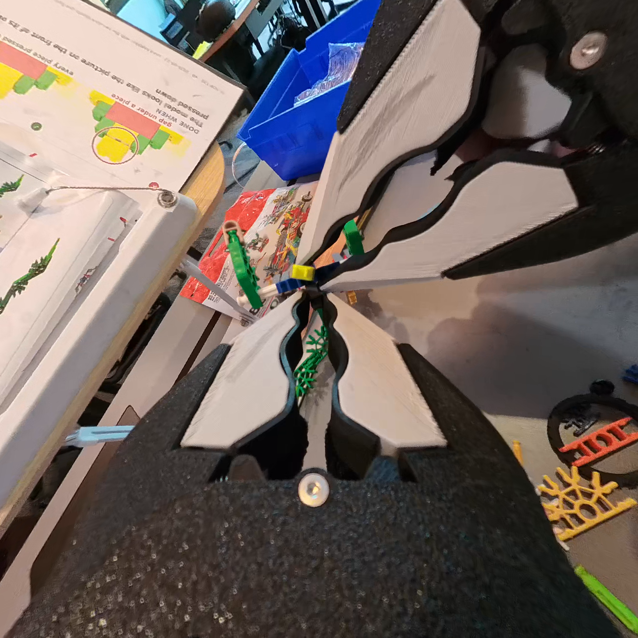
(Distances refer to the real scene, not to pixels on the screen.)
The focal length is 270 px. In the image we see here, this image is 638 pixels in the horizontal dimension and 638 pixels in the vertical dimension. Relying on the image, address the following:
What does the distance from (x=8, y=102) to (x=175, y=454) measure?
28.2 cm

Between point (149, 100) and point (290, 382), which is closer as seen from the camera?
point (290, 382)

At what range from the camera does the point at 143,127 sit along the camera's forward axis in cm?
19.5

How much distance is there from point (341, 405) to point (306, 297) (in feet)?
0.210

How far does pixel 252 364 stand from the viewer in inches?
3.38

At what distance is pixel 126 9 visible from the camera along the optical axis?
400.3cm

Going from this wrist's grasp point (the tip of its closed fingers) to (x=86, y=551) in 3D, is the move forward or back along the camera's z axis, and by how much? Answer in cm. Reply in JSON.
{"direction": "back", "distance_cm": 10.5}

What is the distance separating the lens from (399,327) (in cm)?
24.0

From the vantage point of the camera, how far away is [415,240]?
9.8cm

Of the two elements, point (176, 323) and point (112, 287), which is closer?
point (112, 287)

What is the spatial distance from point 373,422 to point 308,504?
25mm

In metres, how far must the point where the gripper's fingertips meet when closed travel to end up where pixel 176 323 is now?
0.416

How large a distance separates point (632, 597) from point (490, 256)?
0.170m

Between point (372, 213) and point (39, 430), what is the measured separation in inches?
13.42

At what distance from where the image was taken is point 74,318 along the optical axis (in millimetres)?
150

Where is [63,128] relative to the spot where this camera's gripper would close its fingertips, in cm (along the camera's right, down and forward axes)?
(-17.8, -11.8, 3.5)

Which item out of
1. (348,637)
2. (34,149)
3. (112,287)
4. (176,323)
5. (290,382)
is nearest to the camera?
(348,637)

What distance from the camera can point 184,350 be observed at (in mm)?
423

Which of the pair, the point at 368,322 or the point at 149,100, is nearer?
the point at 368,322

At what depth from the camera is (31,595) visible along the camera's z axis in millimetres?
359

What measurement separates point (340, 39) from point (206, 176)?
416 millimetres

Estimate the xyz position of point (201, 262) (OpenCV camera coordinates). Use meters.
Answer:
(-0.235, -0.114, 0.535)

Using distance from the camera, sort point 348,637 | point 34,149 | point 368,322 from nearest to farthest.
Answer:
point 348,637
point 368,322
point 34,149

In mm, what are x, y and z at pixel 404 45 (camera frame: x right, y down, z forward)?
(24, -75, 73)

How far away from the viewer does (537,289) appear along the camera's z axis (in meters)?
0.194

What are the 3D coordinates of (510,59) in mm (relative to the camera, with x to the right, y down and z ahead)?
(56, -76, 78)

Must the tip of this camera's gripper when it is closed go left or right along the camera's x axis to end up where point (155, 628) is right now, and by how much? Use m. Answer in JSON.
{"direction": "left", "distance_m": 0.023}
